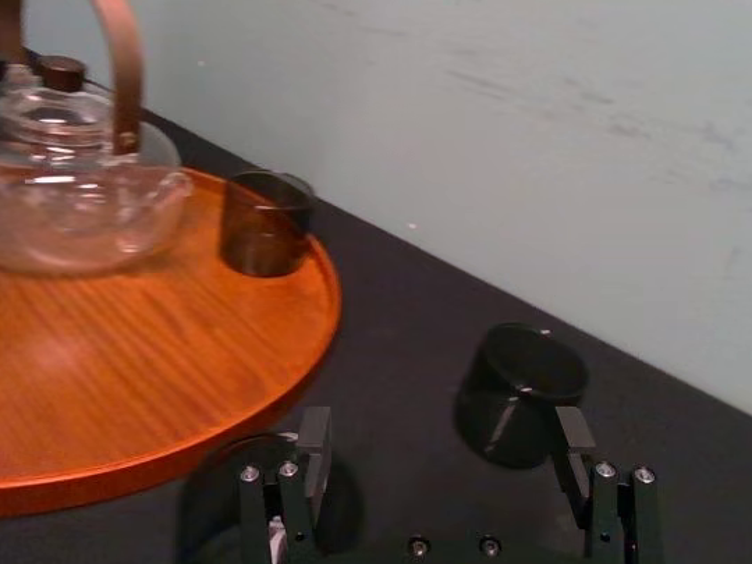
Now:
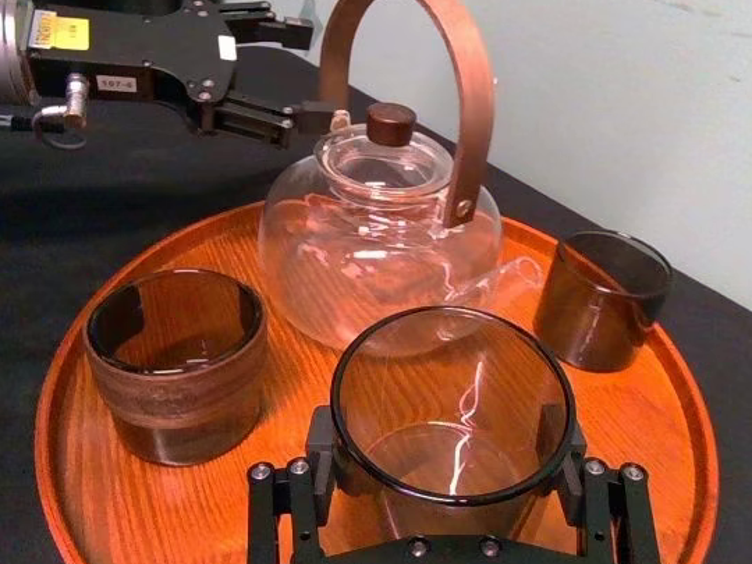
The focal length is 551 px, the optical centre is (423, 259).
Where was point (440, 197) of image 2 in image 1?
[107, 130]
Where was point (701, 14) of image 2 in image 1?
[343, 13]
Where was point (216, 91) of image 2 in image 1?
out of view
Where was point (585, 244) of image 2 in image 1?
[249, 181]
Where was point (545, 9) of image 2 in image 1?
[233, 1]
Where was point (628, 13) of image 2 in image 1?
[295, 9]
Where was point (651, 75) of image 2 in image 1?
[316, 59]
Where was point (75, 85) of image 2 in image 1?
out of view
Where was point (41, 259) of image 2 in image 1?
out of view
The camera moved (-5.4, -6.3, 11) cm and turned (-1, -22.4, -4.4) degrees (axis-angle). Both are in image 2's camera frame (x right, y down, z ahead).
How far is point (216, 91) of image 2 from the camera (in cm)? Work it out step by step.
Same point in image 1: out of view, so can't triangulate
Depth ≈ 29.0 cm
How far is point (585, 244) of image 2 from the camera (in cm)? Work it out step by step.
Same point in image 1: (249, 181)
Lens distortion: small
With the camera's turn undone = (249, 181) rotated by (1, 22.4, 4.4) degrees = (476, 170)
Parallax in x = 476 - 585 = -109 px
Pixels from centre = 476 - 423 = 53 px
Depth = (focal length × move right - pixels from centre × move ahead) / parallax = (551 × (-5.4) - 53 × 11) / (-109) = (-2975.4 - 583) / (-109) = -3558.4 / (-109) = 32.6 cm
